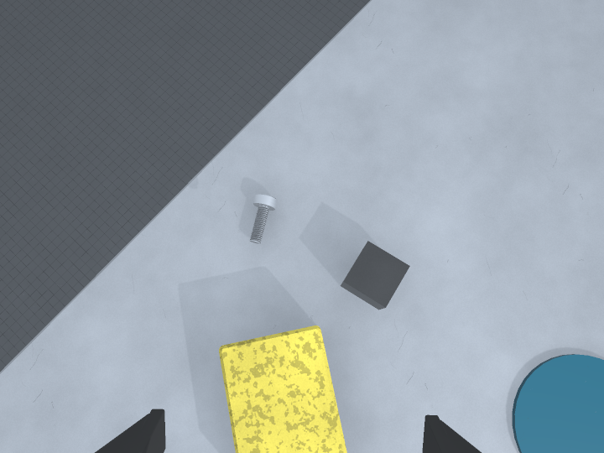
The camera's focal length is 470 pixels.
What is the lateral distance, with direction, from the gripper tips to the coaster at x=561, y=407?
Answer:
164 millimeters right
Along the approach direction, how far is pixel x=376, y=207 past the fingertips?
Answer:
165 millimeters
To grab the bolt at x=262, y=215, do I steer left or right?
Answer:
left
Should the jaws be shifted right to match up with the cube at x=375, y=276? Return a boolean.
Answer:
true
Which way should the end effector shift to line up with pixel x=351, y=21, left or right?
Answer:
right
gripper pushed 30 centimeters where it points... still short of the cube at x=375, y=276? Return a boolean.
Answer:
false
